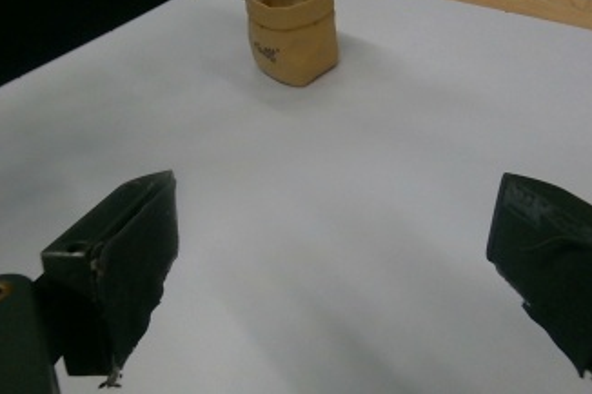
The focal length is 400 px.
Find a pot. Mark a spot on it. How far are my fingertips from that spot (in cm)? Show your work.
Where the fingertips would meet: at (324, 198), depth ≈ 11.2 cm
Pot: at (296, 26), depth ≈ 31.9 cm
Forward = object depth - fingertip depth = 31.9 - 11.2 = 20.7 cm
Right of the fingertips ≈ -0.6 cm
Down from the fingertips ≈ -12.7 cm
Straight-line distance = √(forward² + right² + down²) = √(20.7² + (-0.6)² + (-12.7)²) = 24.3 cm
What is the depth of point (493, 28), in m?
0.37
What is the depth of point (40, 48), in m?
0.83
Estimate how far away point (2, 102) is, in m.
0.45
